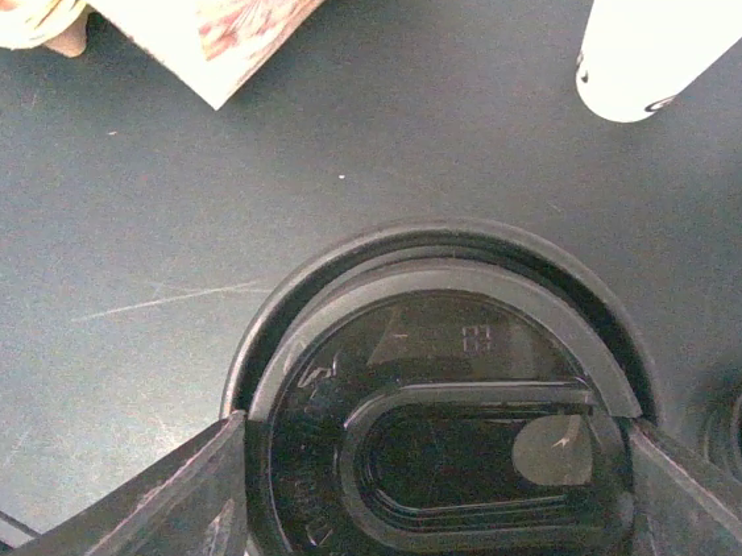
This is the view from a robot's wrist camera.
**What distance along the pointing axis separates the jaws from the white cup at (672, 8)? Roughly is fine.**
It's 0.18 metres.

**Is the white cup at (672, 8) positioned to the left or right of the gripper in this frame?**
Going by the photo, right.

